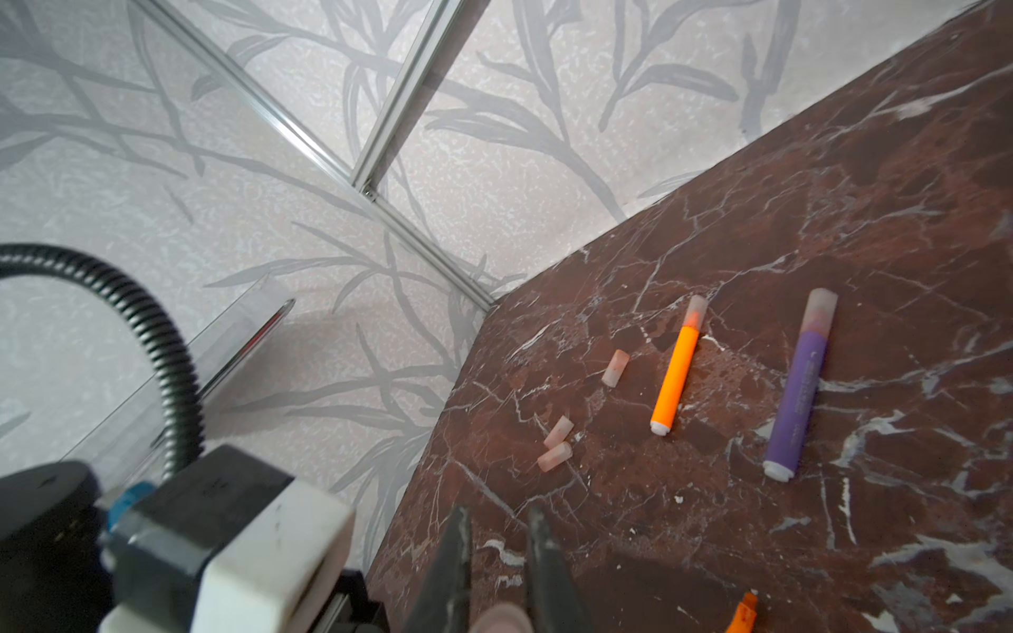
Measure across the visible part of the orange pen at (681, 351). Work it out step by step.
Actual size ≈ 13.5 cm
Endpoints: (658, 434), (698, 295)
Size in pixels = √((698 − 658)² + (434 − 295)²) = 145 px
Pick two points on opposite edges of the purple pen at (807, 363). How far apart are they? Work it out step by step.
Actual size ≈ 13.6 cm
Endpoints: (776, 479), (828, 290)
Size in pixels = √((828 − 776)² + (479 − 290)²) = 196 px
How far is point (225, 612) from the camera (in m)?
0.078
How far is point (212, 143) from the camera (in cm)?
65.0
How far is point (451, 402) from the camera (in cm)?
68.9
